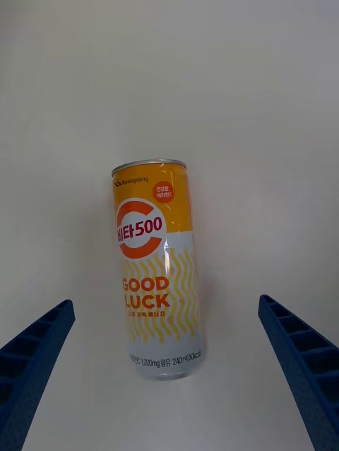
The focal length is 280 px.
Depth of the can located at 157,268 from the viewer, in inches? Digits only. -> 6.5
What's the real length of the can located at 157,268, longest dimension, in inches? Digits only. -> 5.2
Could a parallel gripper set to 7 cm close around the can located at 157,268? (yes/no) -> Yes
